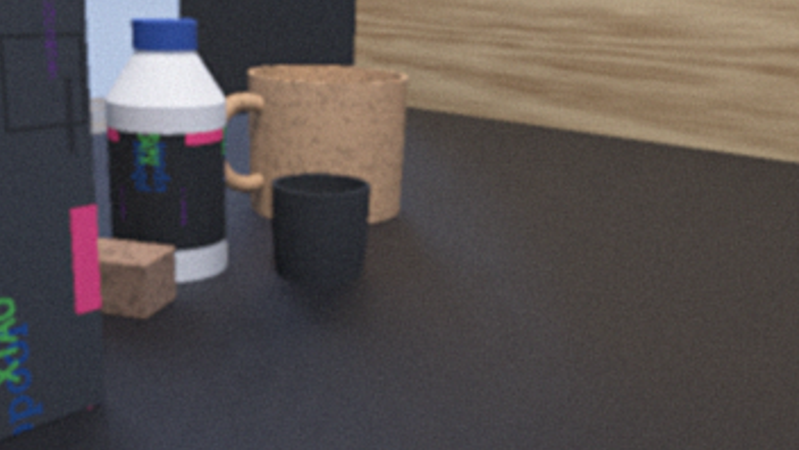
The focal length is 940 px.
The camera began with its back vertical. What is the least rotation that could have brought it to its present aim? 15°
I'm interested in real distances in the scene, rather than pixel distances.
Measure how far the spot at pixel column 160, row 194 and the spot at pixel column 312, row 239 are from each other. 7 centimeters
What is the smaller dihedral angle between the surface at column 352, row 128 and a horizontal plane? 89°
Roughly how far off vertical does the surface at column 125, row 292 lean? 0°
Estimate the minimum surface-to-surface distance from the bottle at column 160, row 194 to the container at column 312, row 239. 2 centimeters
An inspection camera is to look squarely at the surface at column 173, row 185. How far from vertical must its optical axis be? 90°
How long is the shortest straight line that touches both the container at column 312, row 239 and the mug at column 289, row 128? 6 centimeters
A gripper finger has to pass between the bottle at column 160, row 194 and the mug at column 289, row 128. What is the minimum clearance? 6 centimeters
